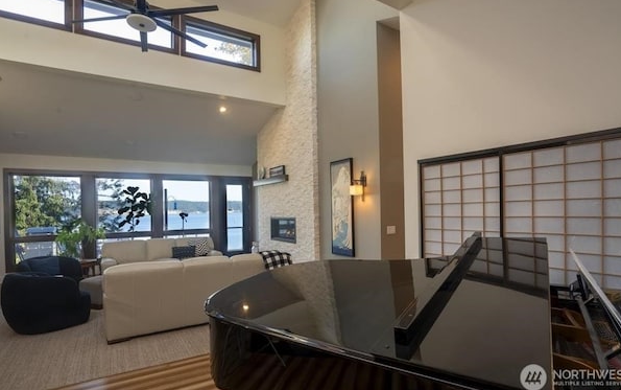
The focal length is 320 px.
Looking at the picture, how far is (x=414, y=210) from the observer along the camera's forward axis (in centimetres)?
345

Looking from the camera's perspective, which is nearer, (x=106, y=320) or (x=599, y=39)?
(x=599, y=39)

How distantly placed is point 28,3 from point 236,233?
6.44 m

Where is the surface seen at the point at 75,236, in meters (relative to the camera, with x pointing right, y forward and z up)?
(-4.86, 6.62, -0.87)

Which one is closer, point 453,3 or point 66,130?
point 453,3

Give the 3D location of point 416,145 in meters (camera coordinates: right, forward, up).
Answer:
(1.16, 3.40, 0.53)

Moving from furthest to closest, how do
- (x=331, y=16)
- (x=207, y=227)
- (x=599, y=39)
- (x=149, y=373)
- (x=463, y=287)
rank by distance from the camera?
(x=207, y=227)
(x=331, y=16)
(x=149, y=373)
(x=599, y=39)
(x=463, y=287)

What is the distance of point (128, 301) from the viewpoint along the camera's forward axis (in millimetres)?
3732

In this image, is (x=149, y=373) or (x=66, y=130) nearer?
(x=149, y=373)

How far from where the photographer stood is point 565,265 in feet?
7.76

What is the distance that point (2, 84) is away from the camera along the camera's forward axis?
16.0 feet

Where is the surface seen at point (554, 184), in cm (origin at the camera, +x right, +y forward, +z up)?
(189, 240, 8)

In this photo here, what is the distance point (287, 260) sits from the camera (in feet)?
16.2

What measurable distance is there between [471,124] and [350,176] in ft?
8.08

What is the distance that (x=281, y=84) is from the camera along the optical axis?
6.85m

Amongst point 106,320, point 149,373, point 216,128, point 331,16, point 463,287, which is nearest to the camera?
point 463,287

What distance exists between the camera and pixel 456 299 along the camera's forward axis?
4.80ft

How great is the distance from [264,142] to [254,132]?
46 cm

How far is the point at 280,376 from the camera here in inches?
51.9

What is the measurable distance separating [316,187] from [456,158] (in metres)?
3.25

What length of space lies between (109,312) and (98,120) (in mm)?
4112

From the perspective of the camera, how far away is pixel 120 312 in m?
3.69

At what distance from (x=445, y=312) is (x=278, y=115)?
20.6 feet
